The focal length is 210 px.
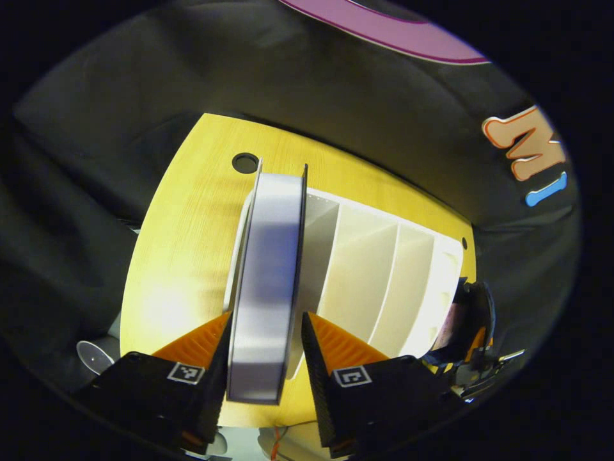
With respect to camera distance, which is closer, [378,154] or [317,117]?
[317,117]

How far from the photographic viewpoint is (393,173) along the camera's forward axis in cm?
49.8

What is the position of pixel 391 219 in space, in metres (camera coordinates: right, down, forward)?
(0.094, -0.013, 0.215)

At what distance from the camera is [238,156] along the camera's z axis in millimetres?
352

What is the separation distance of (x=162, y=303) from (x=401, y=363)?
309 mm

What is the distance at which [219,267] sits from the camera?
0.940ft

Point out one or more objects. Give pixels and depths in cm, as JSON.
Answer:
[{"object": "book", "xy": [268, 269], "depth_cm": 12.4}, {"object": "yellow wooden table", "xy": [184, 243], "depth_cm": 27.2}, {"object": "white slotted bookshelf", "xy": [377, 274], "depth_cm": 23.0}]

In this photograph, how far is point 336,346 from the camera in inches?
3.93

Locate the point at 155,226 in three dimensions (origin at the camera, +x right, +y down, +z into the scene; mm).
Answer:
(-234, -9, 257)

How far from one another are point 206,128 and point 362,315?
18.52 inches

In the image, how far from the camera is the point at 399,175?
1.643 ft

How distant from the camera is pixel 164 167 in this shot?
0.394m

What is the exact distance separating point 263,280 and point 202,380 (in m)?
0.077

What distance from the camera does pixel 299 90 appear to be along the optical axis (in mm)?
265

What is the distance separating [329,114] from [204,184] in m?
0.267

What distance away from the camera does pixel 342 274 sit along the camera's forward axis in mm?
303

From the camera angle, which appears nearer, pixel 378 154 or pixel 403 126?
pixel 403 126

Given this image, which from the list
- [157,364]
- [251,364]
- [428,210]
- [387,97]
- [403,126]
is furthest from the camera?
[428,210]
